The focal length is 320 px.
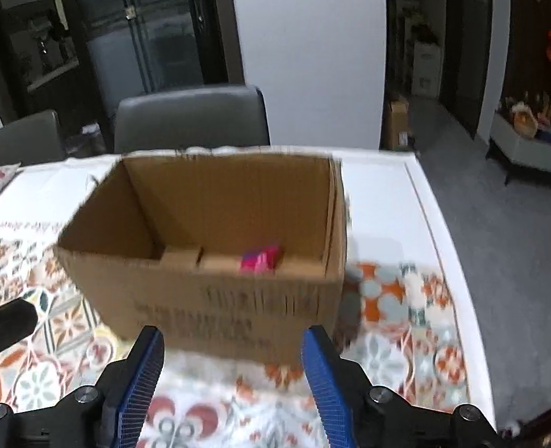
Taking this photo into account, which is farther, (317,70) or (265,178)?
(317,70)

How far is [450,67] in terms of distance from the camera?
263.5 cm

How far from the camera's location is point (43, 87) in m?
1.69

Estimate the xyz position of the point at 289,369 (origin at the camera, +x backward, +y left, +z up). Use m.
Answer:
(-0.295, -0.017, -0.142)

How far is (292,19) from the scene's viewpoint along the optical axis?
1.08 metres

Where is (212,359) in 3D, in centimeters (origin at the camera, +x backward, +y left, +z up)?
(-30.4, 6.3, -13.8)

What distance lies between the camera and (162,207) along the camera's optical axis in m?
0.36

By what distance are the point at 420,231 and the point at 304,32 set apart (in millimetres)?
1025

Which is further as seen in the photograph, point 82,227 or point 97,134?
point 97,134

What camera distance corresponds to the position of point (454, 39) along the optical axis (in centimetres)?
242.2

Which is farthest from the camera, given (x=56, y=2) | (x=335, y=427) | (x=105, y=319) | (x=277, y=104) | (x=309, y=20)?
(x=56, y=2)

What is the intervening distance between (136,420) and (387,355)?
0.29 meters

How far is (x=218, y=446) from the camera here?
0.23 meters

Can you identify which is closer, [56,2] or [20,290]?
[20,290]

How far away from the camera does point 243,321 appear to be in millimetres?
235

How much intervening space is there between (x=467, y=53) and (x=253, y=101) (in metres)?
2.75

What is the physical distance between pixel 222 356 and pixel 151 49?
58.14 inches

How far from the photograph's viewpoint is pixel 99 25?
1185 millimetres

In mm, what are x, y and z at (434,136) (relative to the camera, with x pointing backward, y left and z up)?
(-2315, -1303, 717)

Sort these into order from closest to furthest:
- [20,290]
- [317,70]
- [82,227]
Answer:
[82,227] → [20,290] → [317,70]

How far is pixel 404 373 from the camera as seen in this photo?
0.929 ft

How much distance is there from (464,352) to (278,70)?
1233mm

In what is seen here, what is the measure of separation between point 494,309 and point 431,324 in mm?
1142
